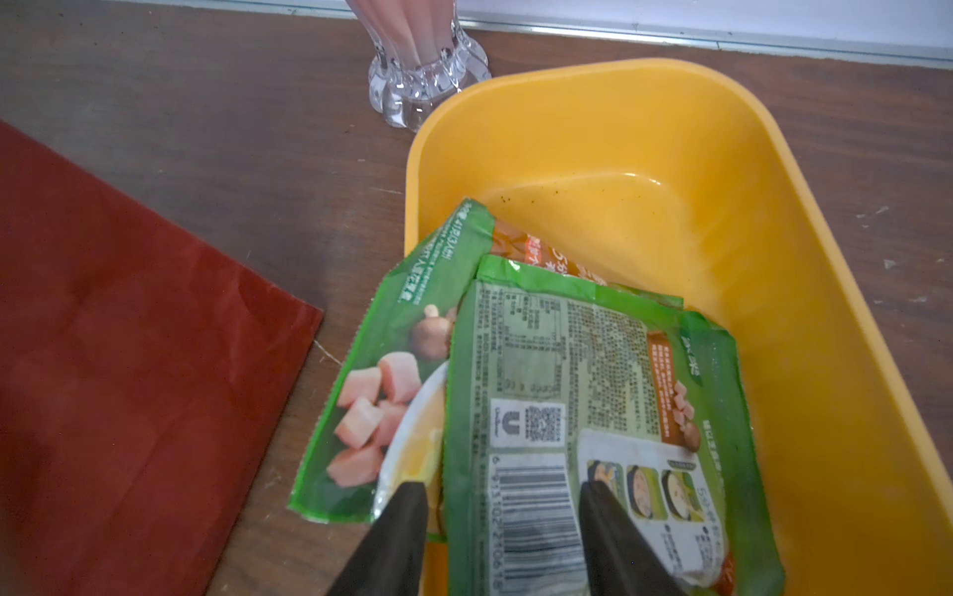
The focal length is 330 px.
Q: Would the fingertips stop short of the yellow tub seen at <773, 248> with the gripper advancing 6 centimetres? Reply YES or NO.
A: YES.
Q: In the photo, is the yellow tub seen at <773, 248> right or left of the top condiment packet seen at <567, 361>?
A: right
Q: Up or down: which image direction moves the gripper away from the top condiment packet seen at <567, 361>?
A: down
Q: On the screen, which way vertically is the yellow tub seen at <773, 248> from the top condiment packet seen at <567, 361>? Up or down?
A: up
